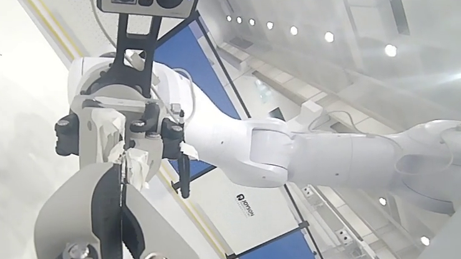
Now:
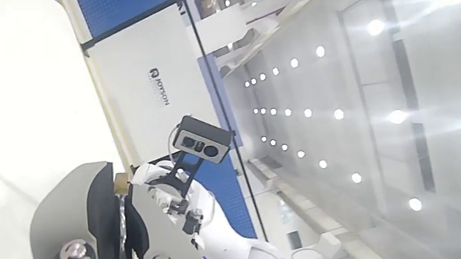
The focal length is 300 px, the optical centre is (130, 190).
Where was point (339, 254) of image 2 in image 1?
[322, 120]
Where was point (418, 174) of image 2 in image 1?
[391, 17]
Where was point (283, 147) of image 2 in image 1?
[250, 22]
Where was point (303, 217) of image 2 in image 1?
[282, 92]
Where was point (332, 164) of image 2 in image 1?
[303, 27]
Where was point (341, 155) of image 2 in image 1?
[311, 16]
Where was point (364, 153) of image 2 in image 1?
[334, 8]
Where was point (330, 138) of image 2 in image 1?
[297, 0]
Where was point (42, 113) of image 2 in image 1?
out of view
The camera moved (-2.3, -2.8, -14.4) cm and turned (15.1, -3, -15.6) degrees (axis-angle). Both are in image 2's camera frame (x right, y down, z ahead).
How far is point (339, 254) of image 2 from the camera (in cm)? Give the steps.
Match in image 1: (322, 120)
Lens distortion: too large to triangulate
Estimated depth: about 572.3 cm
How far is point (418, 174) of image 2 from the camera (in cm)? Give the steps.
Match in image 1: (391, 17)
Lens distortion: too large to triangulate
Estimated depth: about 419.4 cm
